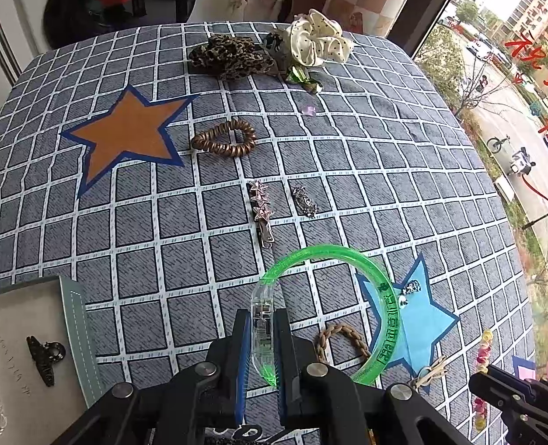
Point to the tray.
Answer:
(19,312)

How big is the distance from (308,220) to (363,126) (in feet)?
0.525

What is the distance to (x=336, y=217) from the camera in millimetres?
244

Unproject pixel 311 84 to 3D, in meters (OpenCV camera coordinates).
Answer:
(0.048, -0.177, 0.312)

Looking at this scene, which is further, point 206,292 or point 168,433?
point 206,292

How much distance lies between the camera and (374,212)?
0.840ft

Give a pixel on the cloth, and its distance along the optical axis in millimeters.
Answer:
(347,133), 292 millimeters

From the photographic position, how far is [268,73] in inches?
12.32

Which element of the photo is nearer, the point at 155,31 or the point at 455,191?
the point at 455,191

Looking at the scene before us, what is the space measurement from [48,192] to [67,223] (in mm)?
51

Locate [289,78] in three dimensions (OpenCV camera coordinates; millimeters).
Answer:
(21, -181, 304)

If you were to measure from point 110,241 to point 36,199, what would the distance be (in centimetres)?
11.1

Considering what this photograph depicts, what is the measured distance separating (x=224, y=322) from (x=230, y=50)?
0.297 m

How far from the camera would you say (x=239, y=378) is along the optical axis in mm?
68

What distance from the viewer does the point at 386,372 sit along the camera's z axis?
193mm

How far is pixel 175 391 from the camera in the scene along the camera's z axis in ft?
0.191

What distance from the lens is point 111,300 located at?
17.7 centimetres

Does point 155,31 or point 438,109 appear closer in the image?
point 155,31

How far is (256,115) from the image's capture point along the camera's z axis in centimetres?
27.8

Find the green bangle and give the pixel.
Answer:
[347,264]
